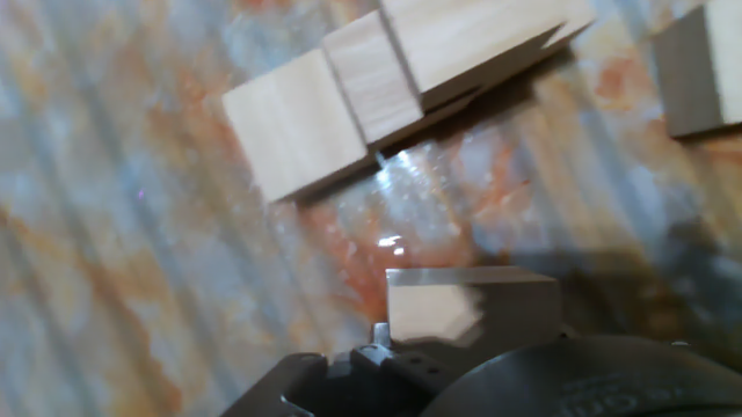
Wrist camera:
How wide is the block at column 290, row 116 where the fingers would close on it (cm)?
5.8 centimeters.
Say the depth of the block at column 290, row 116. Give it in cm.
26.8 centimeters.
